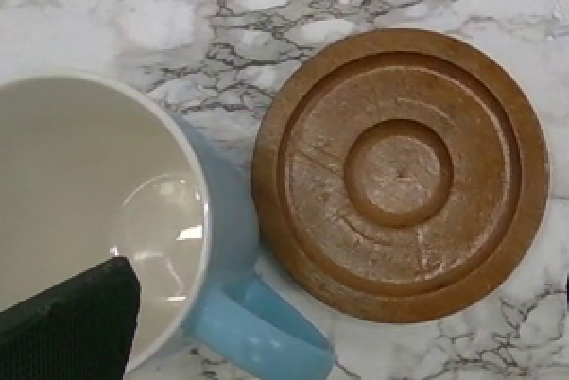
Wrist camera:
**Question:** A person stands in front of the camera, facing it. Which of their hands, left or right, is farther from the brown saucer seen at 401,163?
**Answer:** right

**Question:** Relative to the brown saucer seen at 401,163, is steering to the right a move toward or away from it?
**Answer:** toward

